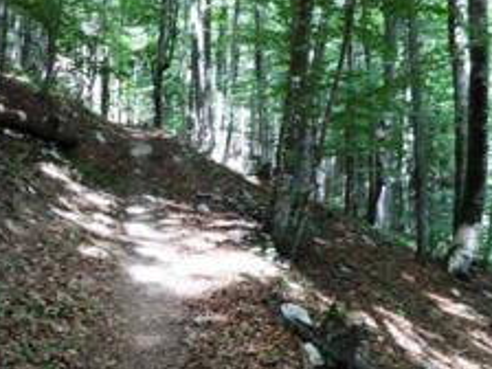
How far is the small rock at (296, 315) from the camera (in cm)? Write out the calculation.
Edge pixels: (280, 311), (312, 320)
Actual span ≈ 24.3 cm
Span in pixels = sqrt((312 - 280)^2 + (320 - 311)^2) = 33 px
Focal length ≈ 670 px
Depth = focal length * actual span / span in pixels = 670 * 24.3 / 33 = 493.4 cm
